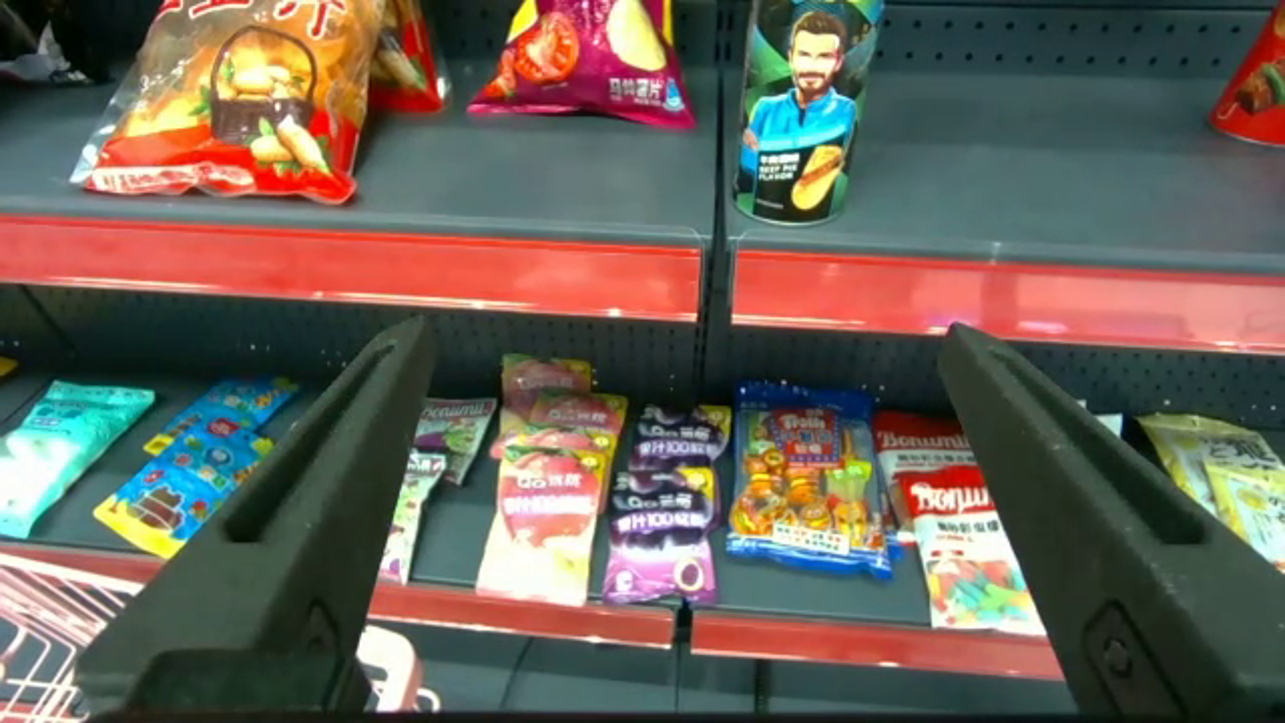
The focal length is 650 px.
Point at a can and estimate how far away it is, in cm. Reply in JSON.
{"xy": [814, 37], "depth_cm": 30.6}
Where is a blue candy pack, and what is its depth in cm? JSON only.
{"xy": [806, 515], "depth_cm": 67.3}
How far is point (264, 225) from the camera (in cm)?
38.2
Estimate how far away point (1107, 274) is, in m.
0.33
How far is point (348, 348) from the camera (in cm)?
83.6
